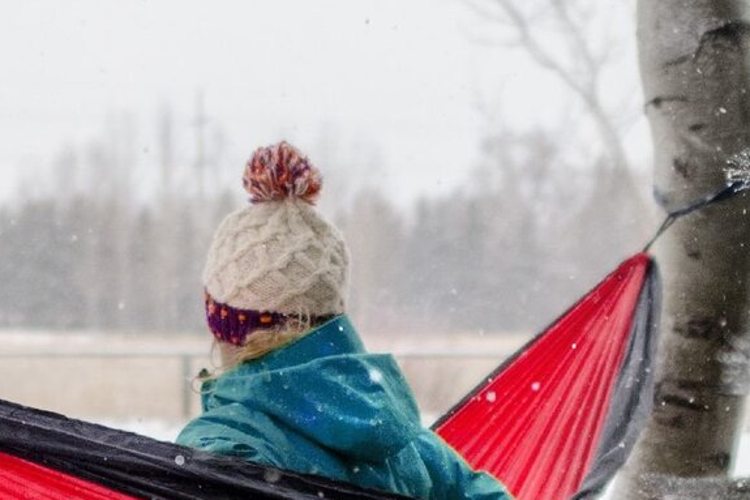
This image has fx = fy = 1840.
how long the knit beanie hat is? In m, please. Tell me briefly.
0.28 meters.
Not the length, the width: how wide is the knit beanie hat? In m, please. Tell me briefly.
I'd put it at 0.20 meters.
